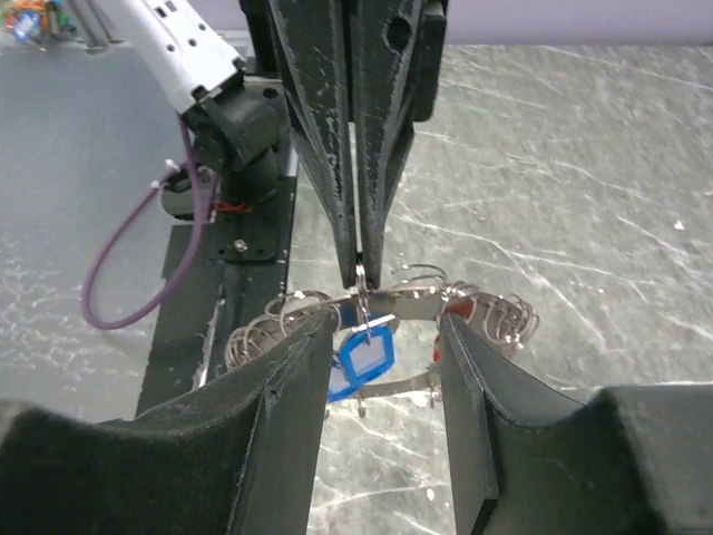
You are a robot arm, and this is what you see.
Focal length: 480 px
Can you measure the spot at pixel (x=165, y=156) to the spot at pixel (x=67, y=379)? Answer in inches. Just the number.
10.6
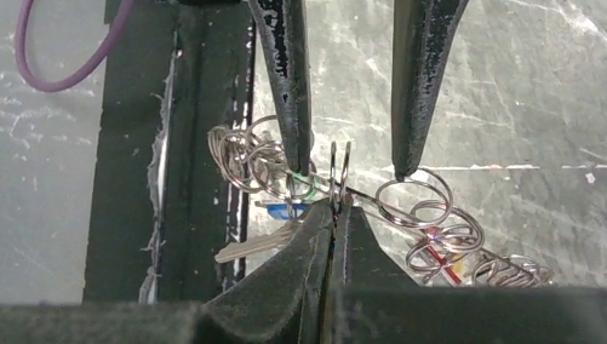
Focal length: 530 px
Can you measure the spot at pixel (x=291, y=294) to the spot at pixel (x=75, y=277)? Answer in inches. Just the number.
14.8
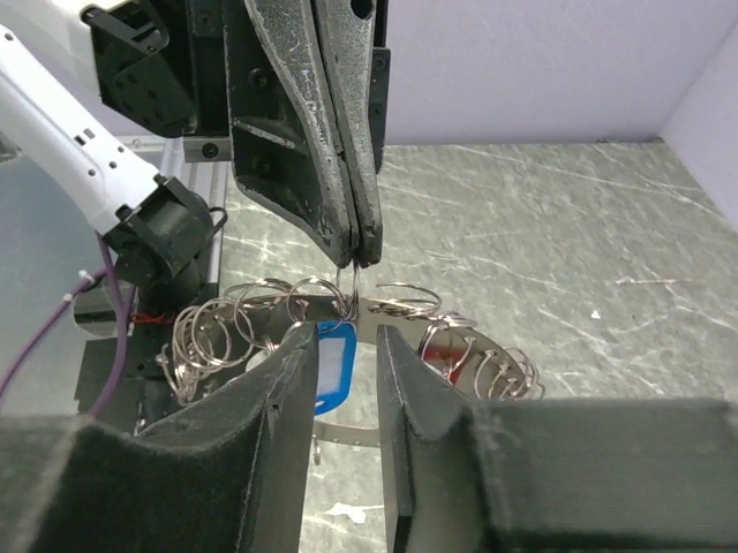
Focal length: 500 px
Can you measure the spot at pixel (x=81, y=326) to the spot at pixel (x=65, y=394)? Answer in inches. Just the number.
2.9
